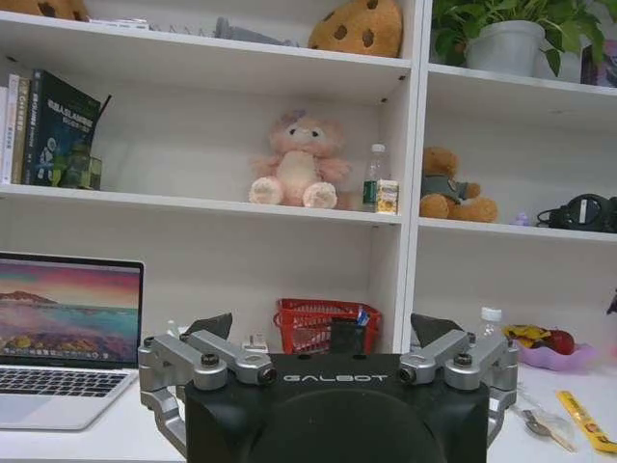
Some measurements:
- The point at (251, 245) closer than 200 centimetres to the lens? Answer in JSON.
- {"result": true}
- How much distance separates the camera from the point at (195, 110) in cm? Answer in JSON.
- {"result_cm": 102.4}
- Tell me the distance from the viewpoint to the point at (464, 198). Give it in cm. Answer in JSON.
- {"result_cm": 99.5}
